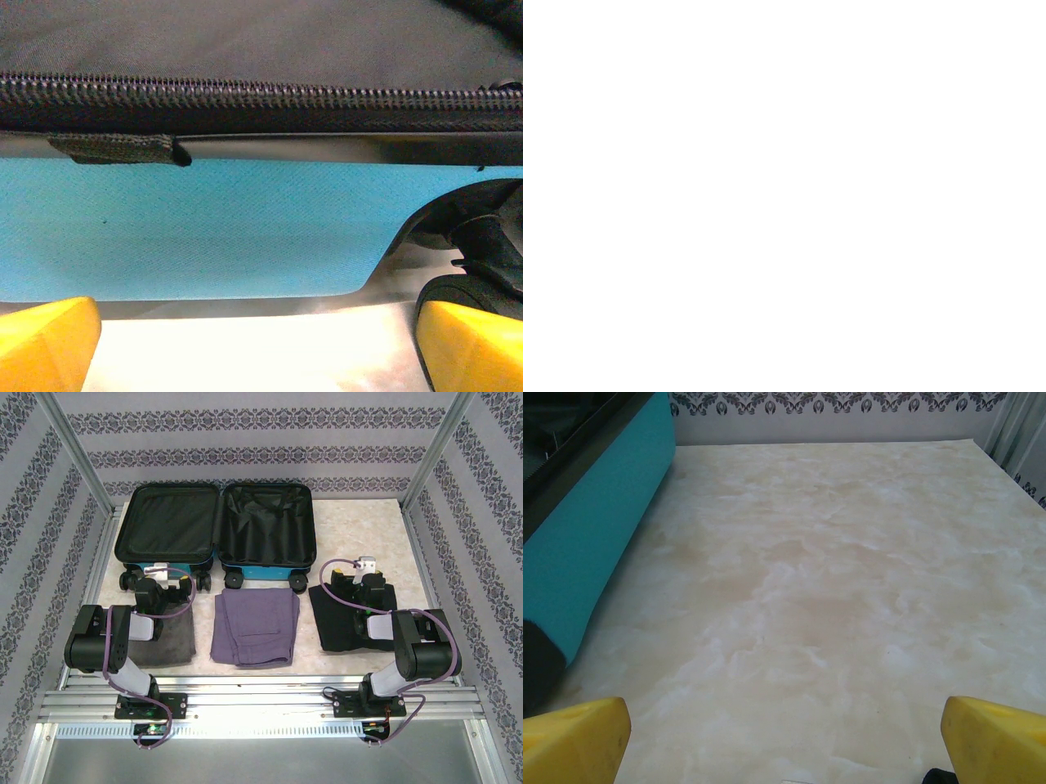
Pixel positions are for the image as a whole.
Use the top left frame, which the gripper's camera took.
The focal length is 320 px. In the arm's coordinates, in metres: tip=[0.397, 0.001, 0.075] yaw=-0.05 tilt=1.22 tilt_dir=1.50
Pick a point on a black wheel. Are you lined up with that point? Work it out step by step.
Black wheel: pixel (482, 245)
Spot straight below the gripper: (246, 375)
Gap right in the image ≈ 0.087 m
Gap up in the image ≈ 0.034 m
Image right, in the arm's axes = (cos(yaw), sin(yaw)) = (cos(-0.05), sin(-0.05)) = (0.999, -0.050)
Image up, in the arm's axes = (-sin(yaw), cos(yaw)) = (0.050, 0.999)
Move = gap right * image right + gap up * image up = 0.087 * (0.999, -0.050) + 0.034 * (0.050, 0.999) = (0.089, 0.030) m
New position = tip + move = (0.397, 0.001) + (0.089, 0.030) = (0.486, 0.031) m
Length of the move = sqrt(0.089^2 + 0.030^2) = 0.094 m
Lined up (within 0.02 m)? 0.094 >= 0.02, so no
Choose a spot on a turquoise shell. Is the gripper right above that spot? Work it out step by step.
Turquoise shell: pixel (204, 228)
Spot straight below the gripper: (246, 375)
Gap right in the image ≈ -0.018 m
Gap up in the image ≈ 0.020 m
Image right, in the arm's axes = (cos(yaw), sin(yaw)) = (cos(-0.05), sin(-0.05)) = (0.999, -0.050)
Image up, in the arm's axes = (-sin(yaw), cos(yaw)) = (0.050, 0.999)
Move = gap right * image right + gap up * image up = -0.018 * (0.999, -0.050) + 0.020 * (0.050, 0.999) = (-0.017, 0.021) m
New position = tip + move = (0.397, 0.001) + (-0.017, 0.021) = (0.380, 0.022) m
Length of the move = sqrt((-0.017)^2 + 0.021^2) = 0.027 m
Lined up (within 0.02 m)? 0.027 >= 0.02, so no
